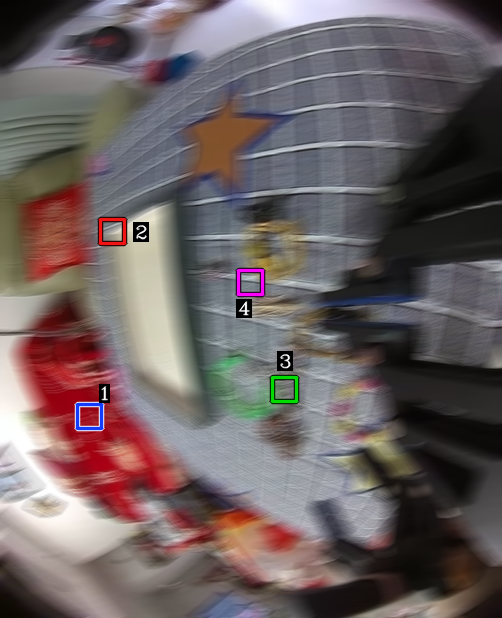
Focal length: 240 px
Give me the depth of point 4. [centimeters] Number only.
22.2
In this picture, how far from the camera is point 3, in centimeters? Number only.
22.9
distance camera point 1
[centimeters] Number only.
128.2
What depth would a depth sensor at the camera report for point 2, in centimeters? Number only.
31.6
